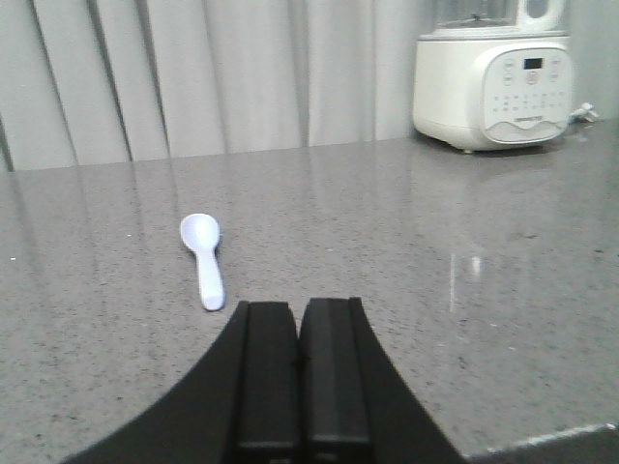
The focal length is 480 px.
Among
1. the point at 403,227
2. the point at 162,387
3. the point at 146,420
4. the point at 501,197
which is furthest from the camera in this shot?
the point at 501,197

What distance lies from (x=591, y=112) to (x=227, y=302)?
841mm

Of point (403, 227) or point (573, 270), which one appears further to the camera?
point (403, 227)

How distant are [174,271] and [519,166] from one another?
495 millimetres

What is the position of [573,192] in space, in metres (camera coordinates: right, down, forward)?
(0.322, -0.022, 0.561)

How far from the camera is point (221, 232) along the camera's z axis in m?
0.50

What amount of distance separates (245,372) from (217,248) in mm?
383

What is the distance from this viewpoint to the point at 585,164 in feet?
2.17

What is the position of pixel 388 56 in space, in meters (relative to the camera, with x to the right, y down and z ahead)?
(0.154, -0.264, 0.812)

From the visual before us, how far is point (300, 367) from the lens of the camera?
0.286ft

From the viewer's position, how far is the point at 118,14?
70.0cm

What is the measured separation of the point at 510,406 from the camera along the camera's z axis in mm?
263

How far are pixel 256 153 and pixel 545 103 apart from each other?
1.454 feet

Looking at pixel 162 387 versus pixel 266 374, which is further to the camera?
pixel 162 387

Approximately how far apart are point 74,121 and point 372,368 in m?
0.76

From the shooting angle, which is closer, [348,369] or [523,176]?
[348,369]

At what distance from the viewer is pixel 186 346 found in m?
0.32

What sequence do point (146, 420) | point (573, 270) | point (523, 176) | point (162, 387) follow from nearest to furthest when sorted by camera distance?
point (146, 420)
point (162, 387)
point (573, 270)
point (523, 176)

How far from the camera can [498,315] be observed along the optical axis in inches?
13.43

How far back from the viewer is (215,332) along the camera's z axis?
337 mm

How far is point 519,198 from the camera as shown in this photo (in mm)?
553

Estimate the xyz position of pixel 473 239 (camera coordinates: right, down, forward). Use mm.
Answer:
(169, 27, 458)

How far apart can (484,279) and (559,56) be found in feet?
1.47
